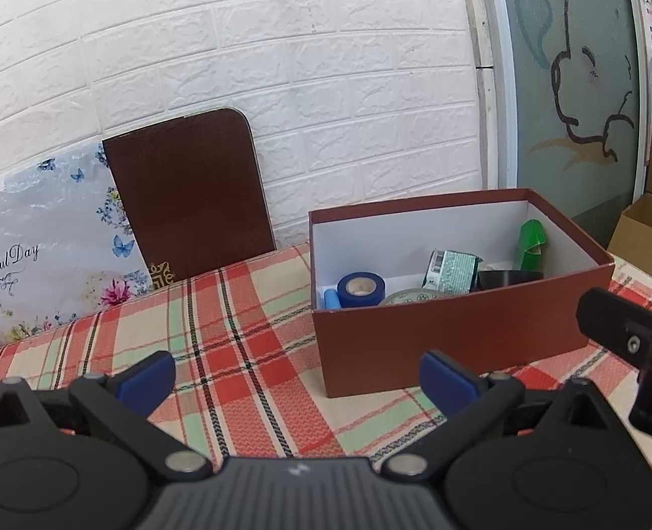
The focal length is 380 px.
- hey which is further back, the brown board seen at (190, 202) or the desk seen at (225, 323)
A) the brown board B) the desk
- A) the brown board
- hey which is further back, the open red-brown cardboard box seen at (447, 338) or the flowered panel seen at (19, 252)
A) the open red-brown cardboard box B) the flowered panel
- B) the flowered panel
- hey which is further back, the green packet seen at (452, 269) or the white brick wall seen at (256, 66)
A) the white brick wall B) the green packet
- A) the white brick wall
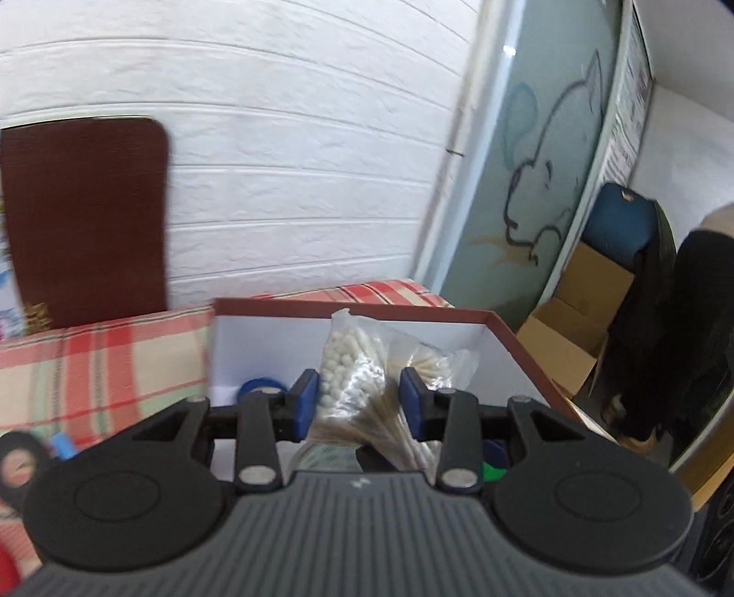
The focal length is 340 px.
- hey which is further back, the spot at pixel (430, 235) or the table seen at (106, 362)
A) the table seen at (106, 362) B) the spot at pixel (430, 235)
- B) the spot at pixel (430, 235)
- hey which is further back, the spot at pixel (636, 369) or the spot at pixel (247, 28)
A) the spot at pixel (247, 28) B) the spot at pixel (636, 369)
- B) the spot at pixel (636, 369)
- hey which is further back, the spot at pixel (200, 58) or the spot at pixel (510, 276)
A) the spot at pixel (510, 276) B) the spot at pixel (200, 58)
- A) the spot at pixel (510, 276)
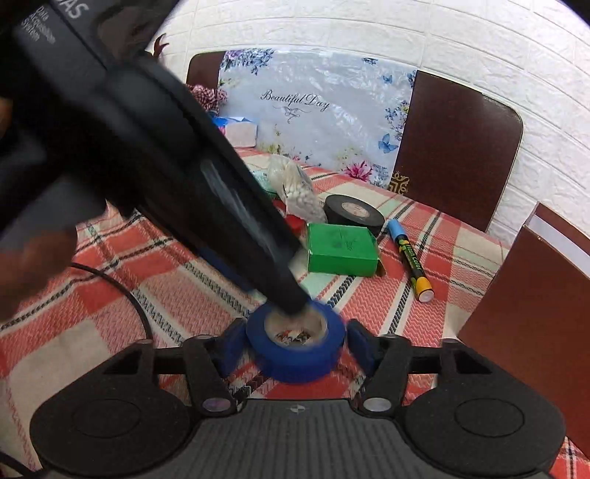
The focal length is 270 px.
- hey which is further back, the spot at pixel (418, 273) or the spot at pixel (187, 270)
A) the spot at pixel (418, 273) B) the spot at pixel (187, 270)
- A) the spot at pixel (418, 273)
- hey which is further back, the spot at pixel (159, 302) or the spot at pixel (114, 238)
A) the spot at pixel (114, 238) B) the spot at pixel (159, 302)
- A) the spot at pixel (114, 238)
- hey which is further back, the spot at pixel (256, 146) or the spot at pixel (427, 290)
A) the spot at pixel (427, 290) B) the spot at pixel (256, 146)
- B) the spot at pixel (256, 146)
